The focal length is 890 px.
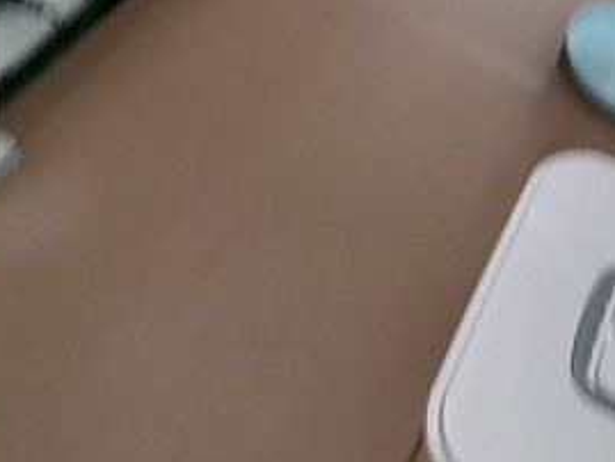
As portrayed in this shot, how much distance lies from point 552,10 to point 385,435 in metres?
0.605

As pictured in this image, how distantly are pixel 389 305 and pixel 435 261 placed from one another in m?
0.068

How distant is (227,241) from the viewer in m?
0.771

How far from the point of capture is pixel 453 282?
0.800 meters

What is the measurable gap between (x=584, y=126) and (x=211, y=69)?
16.10 inches

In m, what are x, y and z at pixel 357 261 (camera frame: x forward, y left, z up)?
(0.788, -0.046, -0.026)

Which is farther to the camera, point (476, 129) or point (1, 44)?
point (476, 129)

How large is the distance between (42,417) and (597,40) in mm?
735

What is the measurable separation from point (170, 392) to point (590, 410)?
310 millimetres

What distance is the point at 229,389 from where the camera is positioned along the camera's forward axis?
69.8 centimetres

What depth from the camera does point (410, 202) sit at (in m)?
0.840

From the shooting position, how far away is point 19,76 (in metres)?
0.814

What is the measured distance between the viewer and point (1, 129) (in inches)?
30.70

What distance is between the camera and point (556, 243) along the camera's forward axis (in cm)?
64.2

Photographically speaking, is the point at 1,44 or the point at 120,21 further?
the point at 120,21

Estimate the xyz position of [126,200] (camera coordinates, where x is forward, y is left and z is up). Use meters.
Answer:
(0.770, 0.152, 0.027)

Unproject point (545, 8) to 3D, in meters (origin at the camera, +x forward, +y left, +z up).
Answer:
(1.056, -0.293, 0.274)

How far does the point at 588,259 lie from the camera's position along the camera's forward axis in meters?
0.641

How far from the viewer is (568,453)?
0.552 meters

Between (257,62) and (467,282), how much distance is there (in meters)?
0.305
